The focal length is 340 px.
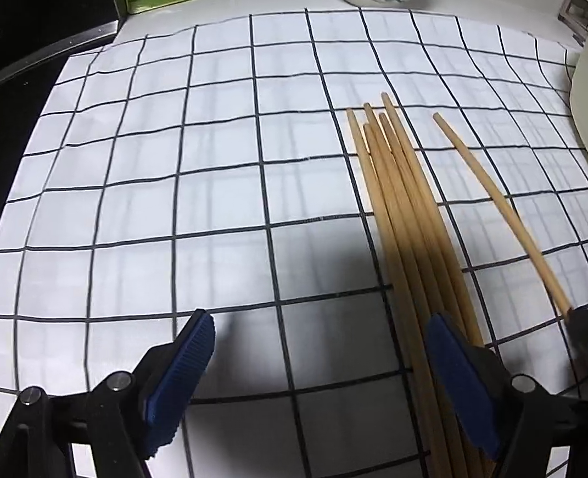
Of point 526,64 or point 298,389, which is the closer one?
point 298,389

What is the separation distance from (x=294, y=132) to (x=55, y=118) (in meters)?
0.188

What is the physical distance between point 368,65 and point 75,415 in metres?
0.263

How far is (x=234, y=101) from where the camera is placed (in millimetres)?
205

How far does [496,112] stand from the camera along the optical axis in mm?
208

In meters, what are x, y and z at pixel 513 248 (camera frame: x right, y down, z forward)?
(0.120, 0.006, 0.156)

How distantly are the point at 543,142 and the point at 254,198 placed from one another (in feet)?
0.708

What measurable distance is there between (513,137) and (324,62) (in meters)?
0.150

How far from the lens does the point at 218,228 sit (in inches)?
6.43

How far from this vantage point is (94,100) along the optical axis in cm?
20.9

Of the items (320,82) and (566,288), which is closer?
(566,288)

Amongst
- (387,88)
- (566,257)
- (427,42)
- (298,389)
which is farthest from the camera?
(427,42)

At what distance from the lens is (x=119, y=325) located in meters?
0.139

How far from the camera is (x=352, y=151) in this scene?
0.185 meters

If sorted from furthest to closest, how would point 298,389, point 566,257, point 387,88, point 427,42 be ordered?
point 427,42 > point 387,88 > point 566,257 > point 298,389

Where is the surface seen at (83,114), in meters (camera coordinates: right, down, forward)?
(-0.160, -0.091, 0.204)

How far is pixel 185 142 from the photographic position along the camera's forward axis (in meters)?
0.190

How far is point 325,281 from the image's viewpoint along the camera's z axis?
0.495 ft

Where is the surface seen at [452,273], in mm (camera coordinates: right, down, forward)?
(75, 17, 148)

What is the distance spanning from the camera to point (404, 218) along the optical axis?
0.163 m

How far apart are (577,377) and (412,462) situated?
103 mm

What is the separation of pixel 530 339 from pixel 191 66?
0.921ft

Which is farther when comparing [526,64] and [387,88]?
[526,64]
